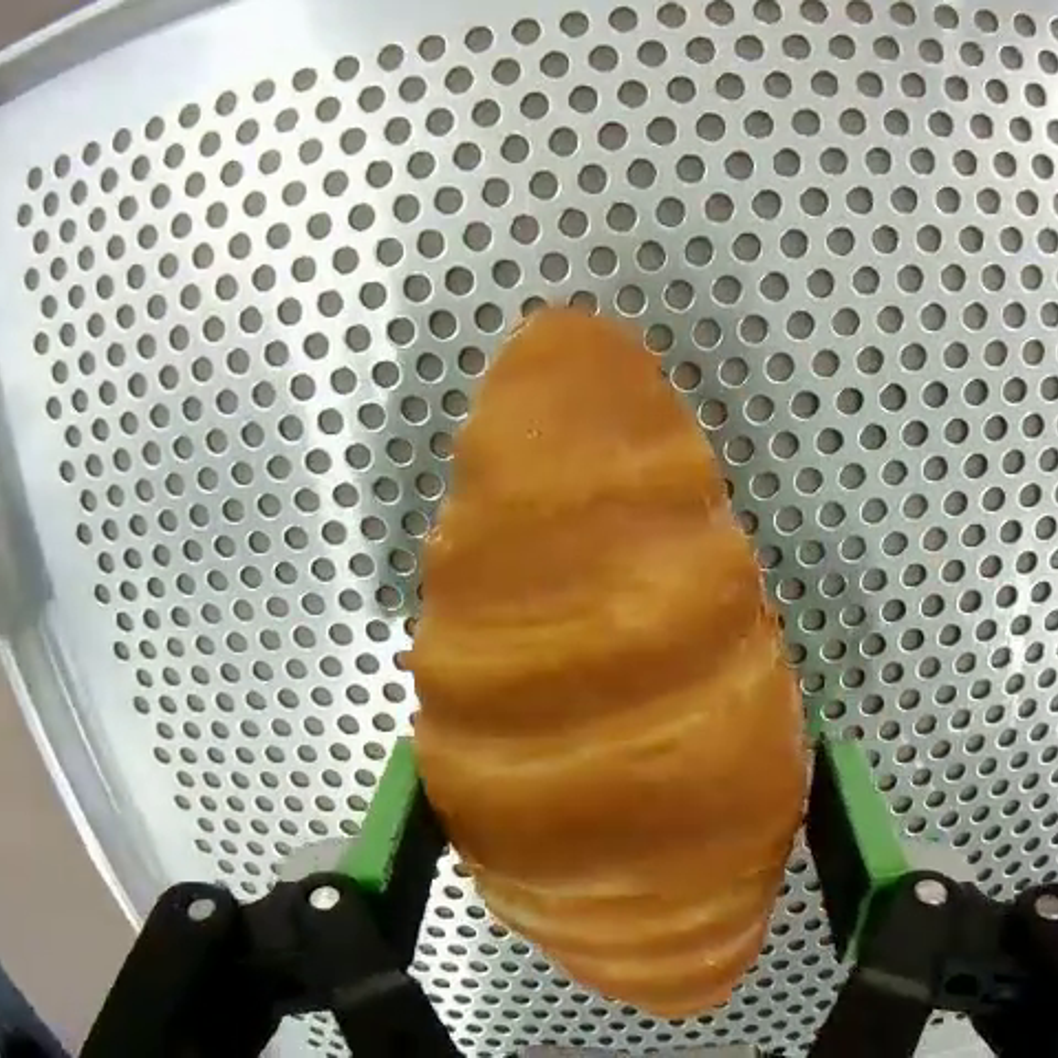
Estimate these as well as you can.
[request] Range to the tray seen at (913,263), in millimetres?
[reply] 128 mm
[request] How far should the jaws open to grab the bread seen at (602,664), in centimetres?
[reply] 6.0 cm
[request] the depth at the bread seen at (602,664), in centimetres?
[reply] 10.9 cm
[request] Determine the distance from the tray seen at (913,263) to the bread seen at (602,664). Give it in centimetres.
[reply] 8.7 cm
